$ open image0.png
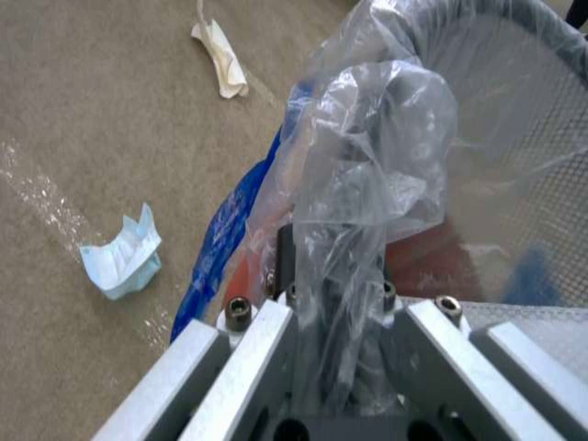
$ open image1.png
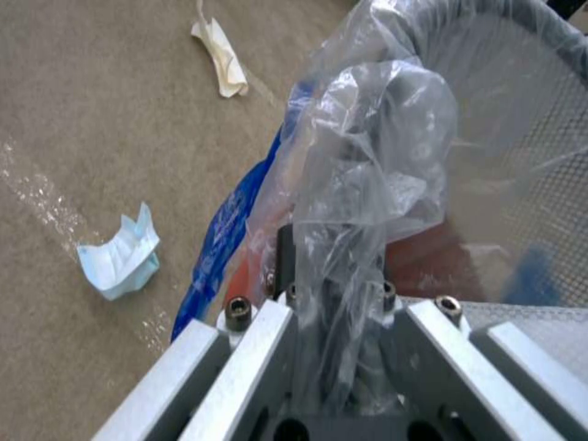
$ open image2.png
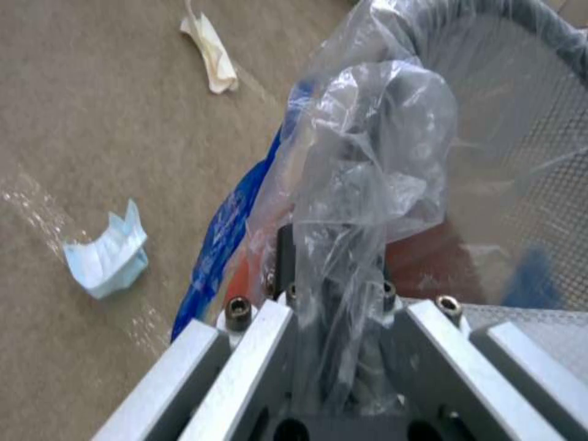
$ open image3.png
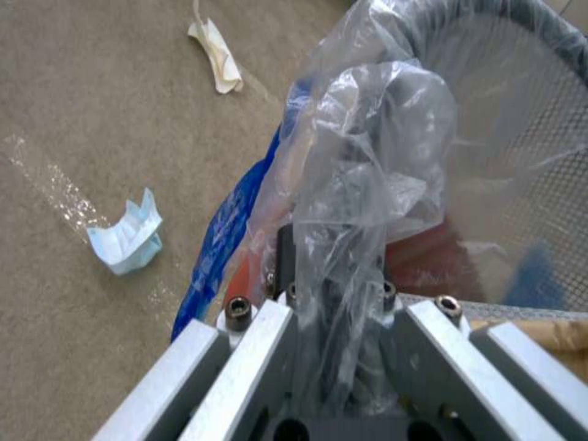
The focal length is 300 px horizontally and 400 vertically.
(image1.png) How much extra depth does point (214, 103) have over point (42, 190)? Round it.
approx. 27cm
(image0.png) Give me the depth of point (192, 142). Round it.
approx. 61cm
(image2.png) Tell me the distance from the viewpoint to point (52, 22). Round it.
approx. 61cm
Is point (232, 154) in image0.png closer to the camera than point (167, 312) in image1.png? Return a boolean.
false
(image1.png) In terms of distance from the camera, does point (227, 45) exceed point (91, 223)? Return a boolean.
true
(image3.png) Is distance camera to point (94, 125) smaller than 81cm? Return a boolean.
true
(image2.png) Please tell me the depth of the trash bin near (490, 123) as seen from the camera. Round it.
approx. 16cm
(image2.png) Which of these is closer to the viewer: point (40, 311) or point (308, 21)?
point (40, 311)
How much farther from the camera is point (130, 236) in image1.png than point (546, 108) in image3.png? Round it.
28cm
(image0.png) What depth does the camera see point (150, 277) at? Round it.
approx. 43cm
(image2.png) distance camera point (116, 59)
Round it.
approx. 64cm
